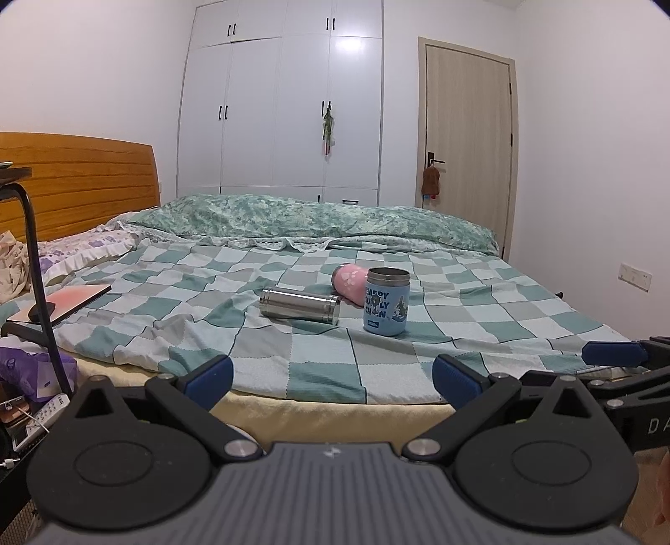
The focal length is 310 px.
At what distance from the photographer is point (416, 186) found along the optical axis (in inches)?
92.48

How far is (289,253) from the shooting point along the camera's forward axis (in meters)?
1.163

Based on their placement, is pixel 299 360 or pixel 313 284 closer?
pixel 299 360

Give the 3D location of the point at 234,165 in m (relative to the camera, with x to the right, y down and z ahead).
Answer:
(-0.822, -0.927, 2.354)

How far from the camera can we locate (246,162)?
7.684ft

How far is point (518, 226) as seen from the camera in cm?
233.0

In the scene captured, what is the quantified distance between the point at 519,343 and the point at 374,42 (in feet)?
8.403

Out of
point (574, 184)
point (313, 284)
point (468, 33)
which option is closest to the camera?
point (313, 284)

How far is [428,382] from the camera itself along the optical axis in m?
0.408

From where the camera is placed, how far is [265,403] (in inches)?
14.13

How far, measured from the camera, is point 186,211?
1385 mm

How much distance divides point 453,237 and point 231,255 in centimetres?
91.4

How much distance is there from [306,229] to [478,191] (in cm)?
174.7

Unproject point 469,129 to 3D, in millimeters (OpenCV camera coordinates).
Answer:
(1104, -1227, 2192)

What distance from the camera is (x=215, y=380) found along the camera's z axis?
117mm

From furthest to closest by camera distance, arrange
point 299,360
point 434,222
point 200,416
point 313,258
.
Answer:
1. point 434,222
2. point 313,258
3. point 299,360
4. point 200,416

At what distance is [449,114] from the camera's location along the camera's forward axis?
7.107 ft

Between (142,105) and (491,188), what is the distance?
111.24 inches

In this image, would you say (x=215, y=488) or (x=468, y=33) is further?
(x=468, y=33)

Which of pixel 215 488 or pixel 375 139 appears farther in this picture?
pixel 375 139

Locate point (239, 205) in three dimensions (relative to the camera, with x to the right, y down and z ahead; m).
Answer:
(-0.463, -0.358, 1.443)

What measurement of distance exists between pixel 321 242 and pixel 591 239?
1.671 metres

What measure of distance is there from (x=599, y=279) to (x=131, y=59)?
10.944ft
